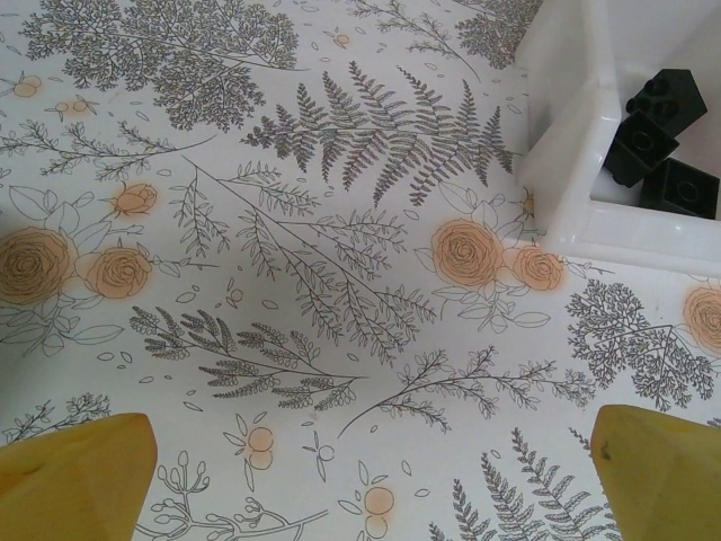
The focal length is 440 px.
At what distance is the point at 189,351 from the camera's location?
0.662ft

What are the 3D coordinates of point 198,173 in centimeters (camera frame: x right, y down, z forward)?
(-8.8, -5.2, 23.4)

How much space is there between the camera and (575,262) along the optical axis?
24.6 centimetres

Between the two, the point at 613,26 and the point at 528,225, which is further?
the point at 613,26

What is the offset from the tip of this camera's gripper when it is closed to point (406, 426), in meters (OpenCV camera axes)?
(0.018, 0.038, 0.109)

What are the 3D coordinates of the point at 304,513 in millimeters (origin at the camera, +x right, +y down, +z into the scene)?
(-25, 103, 185)

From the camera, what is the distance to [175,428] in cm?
19.0

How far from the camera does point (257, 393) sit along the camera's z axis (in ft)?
0.65

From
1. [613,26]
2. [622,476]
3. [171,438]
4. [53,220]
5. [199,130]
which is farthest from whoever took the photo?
[613,26]

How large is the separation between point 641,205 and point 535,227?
0.214ft

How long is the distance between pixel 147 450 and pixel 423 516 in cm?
13.9

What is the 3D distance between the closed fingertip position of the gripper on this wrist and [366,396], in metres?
0.11

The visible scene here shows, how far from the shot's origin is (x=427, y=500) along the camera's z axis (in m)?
0.19

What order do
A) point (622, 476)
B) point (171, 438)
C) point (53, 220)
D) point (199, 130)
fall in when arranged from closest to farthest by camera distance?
point (622, 476), point (171, 438), point (53, 220), point (199, 130)

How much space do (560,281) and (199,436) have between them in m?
0.20

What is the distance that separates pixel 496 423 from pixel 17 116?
29.3cm

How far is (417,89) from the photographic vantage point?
0.27 metres

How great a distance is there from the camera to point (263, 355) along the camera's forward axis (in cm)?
20.5

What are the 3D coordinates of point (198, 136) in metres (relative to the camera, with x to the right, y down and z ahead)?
(-0.092, -0.074, 0.241)

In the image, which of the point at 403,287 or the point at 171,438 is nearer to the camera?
the point at 171,438

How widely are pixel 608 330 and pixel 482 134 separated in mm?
134

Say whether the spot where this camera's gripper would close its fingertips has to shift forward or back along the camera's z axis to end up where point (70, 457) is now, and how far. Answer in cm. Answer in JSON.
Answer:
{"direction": "back", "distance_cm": 2.1}

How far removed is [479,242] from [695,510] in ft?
0.60

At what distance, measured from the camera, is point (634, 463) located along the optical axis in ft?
0.26

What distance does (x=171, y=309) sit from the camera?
207 mm

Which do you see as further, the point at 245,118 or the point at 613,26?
the point at 613,26

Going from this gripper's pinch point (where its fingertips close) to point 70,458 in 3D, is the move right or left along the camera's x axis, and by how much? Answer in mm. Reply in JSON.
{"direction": "left", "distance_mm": 51}
